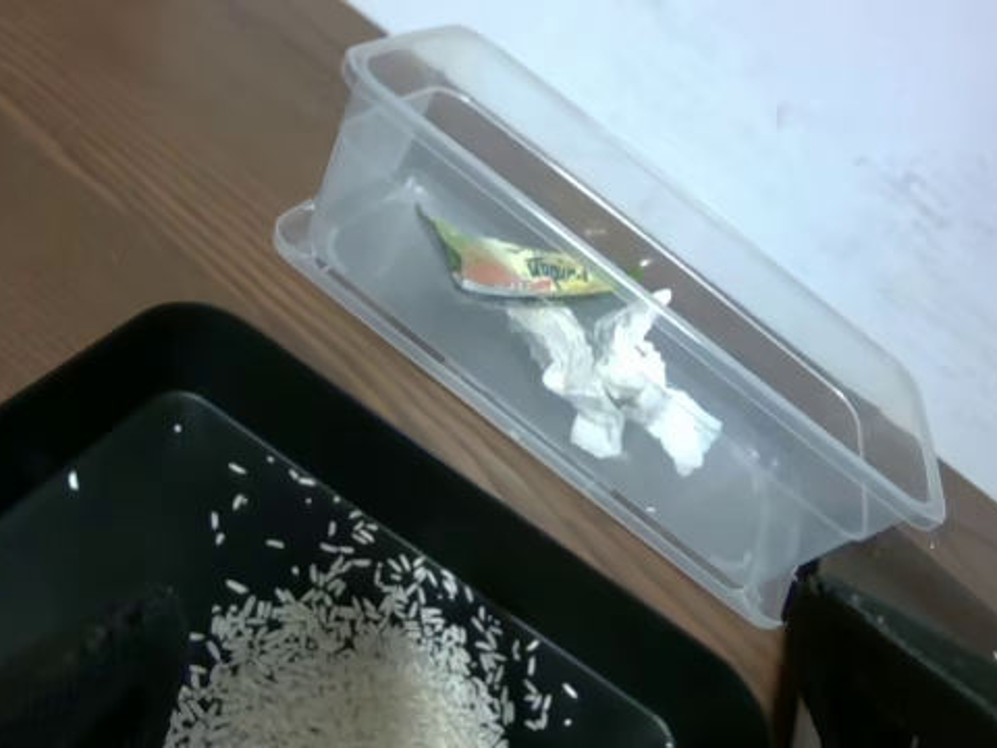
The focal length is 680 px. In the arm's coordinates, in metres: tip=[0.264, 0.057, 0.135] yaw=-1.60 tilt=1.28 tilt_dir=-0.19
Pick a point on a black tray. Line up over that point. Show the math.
Black tray: pixel (183, 370)
Where the gripper would land: below the image
Error right in the image ≈ -0.055 m
Error up in the image ≈ 0.135 m
Image right, in the arm's axes = (cos(yaw), sin(yaw)) = (cos(-1.60), sin(-1.60)) = (-0.029, -1.000)
Image up, in the arm's axes = (-sin(yaw), cos(yaw)) = (1.000, -0.029)
Move = error right · image right + error up · image up = -0.055 · (-0.029, -1.000) + 0.135 · (1.000, -0.029) = (0.137, 0.051) m
Goal = tip + move = (0.264, 0.057) + (0.137, 0.051) = (0.401, 0.108) m
Length of the move = √(0.137² + 0.051²) = 0.146 m
Lined up to begin with (within 0.02 m)? 0.146 ≥ 0.02, so no
